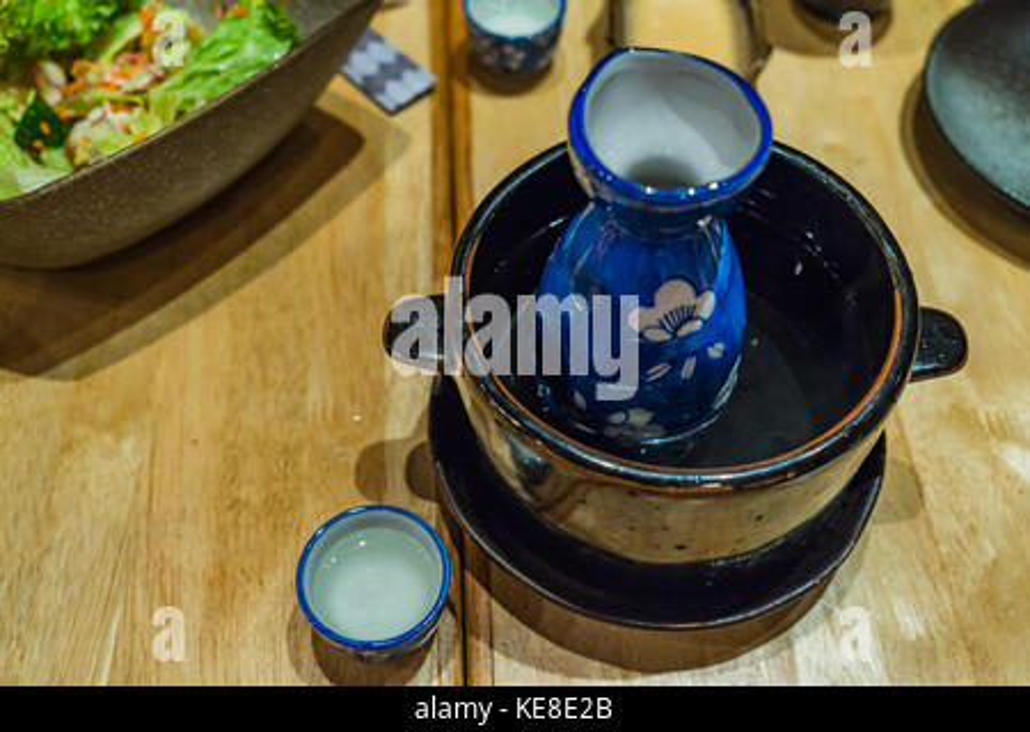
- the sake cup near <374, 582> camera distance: 505 millimetres
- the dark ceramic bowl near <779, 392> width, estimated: 154 millimetres
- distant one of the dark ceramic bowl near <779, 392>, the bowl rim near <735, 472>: The dark ceramic bowl
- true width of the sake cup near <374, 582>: 49 millimetres
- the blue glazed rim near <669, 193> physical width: 54 millimetres
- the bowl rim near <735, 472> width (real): 125 millimetres
